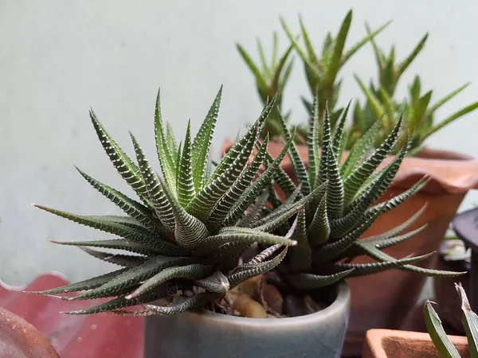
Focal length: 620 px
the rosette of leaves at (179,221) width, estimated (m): 0.121
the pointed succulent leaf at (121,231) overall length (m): 0.069
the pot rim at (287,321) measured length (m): 0.090
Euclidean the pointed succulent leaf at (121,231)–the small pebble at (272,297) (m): 0.093
